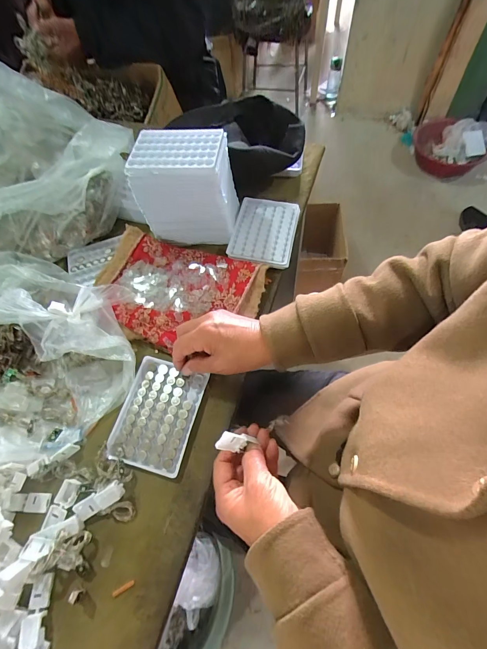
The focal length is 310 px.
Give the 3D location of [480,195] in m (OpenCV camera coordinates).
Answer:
(1.109, -0.604, 1.469)

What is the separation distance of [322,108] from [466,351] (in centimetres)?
218.5

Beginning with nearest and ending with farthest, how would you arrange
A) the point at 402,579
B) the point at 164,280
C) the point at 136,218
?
the point at 402,579 < the point at 164,280 < the point at 136,218

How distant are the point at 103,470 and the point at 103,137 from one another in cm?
48.6

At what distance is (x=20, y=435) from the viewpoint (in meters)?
0.362

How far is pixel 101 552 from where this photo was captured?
318 millimetres

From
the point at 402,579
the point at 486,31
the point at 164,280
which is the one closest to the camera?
the point at 402,579

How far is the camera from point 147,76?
0.752 meters

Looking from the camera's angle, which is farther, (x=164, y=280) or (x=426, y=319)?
(x=164, y=280)

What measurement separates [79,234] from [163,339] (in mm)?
241

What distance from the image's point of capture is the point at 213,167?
1.291 feet

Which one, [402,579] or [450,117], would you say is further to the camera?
[450,117]

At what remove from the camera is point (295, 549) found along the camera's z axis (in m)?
0.240

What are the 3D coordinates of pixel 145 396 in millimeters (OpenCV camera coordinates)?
(-123, 91, 392)

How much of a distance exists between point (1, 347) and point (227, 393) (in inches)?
11.91

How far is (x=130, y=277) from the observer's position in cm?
45.9

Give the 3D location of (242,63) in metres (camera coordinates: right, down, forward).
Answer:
(-0.005, -1.373, 1.661)

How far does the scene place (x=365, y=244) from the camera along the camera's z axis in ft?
5.066

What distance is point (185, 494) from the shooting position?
34.2 centimetres

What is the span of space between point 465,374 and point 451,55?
1.680m

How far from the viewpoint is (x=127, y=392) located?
0.395 meters

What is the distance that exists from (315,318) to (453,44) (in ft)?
5.265

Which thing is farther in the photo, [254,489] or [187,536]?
[187,536]
